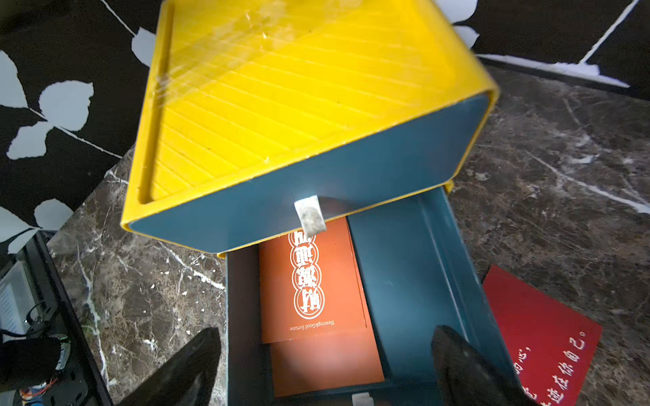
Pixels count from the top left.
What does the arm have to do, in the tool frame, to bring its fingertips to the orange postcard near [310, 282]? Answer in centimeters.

In the end effector's own frame, reaching the orange postcard near [310, 282] takes a move of 1.2 cm to the left, 7.3 cm down and 10.7 cm forward.

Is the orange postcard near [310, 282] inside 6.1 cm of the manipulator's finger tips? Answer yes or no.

no

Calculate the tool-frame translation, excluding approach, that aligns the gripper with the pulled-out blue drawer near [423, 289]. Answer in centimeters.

Aligning the claw with the pulled-out blue drawer near [423, 289] in the end effector's frame takes 8.9 cm to the right and 6.2 cm down.

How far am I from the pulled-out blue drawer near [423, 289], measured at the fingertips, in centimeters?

The separation between the fingertips and the pulled-out blue drawer near [423, 289] measures 14.0 cm.

